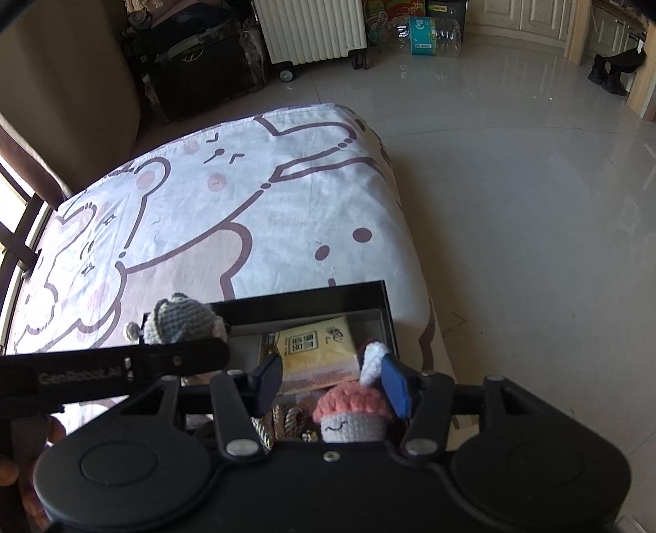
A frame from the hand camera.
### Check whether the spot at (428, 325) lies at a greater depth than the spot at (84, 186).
no

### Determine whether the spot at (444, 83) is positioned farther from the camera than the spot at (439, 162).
yes

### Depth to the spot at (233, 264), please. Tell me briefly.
Looks like 31.7 cm.

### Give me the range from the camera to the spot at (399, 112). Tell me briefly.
It's 71.5 cm away.

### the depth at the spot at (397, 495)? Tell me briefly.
That's 4.4 cm.

